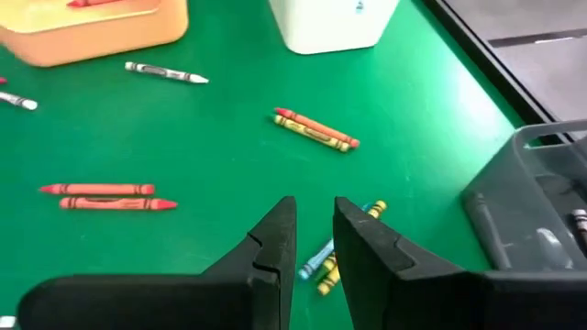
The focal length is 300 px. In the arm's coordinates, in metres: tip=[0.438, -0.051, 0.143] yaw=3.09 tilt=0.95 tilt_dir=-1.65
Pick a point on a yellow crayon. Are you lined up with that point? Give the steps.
Yellow crayon: at (333, 142)
Where the gripper would land if it went straight down: (299, 289)
Offset right in the picture ~ 0.033 m
Offset up in the picture ~ 0.132 m
Picture right, in the arm's axes = (cos(yaw), sin(yaw)) = (cos(3.09), sin(3.09)) = (-0.999, 0.052)
Picture up, in the arm's axes = (-sin(yaw), cos(yaw)) = (-0.052, -0.999)
Move = offset right * picture right + offset up * picture up = 0.033 * (-0.999, 0.052) + 0.132 * (-0.052, -0.999) = (-0.040, -0.130) m
New position = tip + move = (0.438, -0.051) + (-0.040, -0.130) = (0.398, -0.181) m
Distance to move = sqrt((-0.040)**2 + (-0.130)**2) = 0.136 m
Lined up (within 0.02 m)? 0.136 >= 0.02, so no
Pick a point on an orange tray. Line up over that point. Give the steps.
Orange tray: at (56, 35)
Where the gripper would land if it went straight down: (299, 289)
Offset right in the picture ~ -0.240 m
Offset up in the picture ~ 0.218 m
Picture right, in the arm's axes = (cos(yaw), sin(yaw)) = (cos(3.09), sin(3.09)) = (-0.999, 0.052)
Picture up, in the arm's axes = (-sin(yaw), cos(yaw)) = (-0.052, -0.999)
Move = offset right * picture right + offset up * picture up = -0.240 * (-0.999, 0.052) + 0.218 * (-0.052, -0.999) = (0.228, -0.230) m
New position = tip + move = (0.438, -0.051) + (0.228, -0.230) = (0.666, -0.281) m
Distance to move = sqrt(0.228**2 + (-0.230)**2) = 0.324 m
Already lined up (within 0.02 m)? 0.324 >= 0.02, so no
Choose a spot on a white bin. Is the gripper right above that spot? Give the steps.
White bin: at (325, 26)
Where the gripper would land if it went straight down: (299, 289)
Offset right in the picture ~ 0.028 m
Offset up in the picture ~ 0.264 m
Picture right, in the arm's axes = (cos(yaw), sin(yaw)) = (cos(3.09), sin(3.09)) = (-0.999, 0.052)
Picture up, in the arm's axes = (-sin(yaw), cos(yaw)) = (-0.052, -0.999)
Move = offset right * picture right + offset up * picture up = 0.028 * (-0.999, 0.052) + 0.264 * (-0.052, -0.999) = (-0.042, -0.262) m
New position = tip + move = (0.438, -0.051) + (-0.042, -0.262) = (0.396, -0.313) m
Distance to move = sqrt((-0.042)**2 + (-0.262)**2) = 0.265 m
Lined up (within 0.02 m)? 0.265 >= 0.02, so no
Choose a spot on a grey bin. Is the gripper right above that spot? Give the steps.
Grey bin: at (523, 195)
Where the gripper would land if it went straight down: (299, 289)
Offset right in the picture ~ 0.154 m
Offset up in the picture ~ 0.050 m
Picture right, in the arm's axes = (cos(yaw), sin(yaw)) = (cos(3.09), sin(3.09)) = (-0.999, 0.052)
Picture up, in the arm's axes = (-sin(yaw), cos(yaw)) = (-0.052, -0.999)
Move = offset right * picture right + offset up * picture up = 0.154 * (-0.999, 0.052) + 0.050 * (-0.052, -0.999) = (-0.156, -0.042) m
New position = tip + move = (0.438, -0.051) + (-0.156, -0.042) = (0.282, -0.093) m
Distance to move = sqrt((-0.156)**2 + (-0.042)**2) = 0.162 m
Lined up (within 0.02 m)? 0.162 >= 0.02, so no
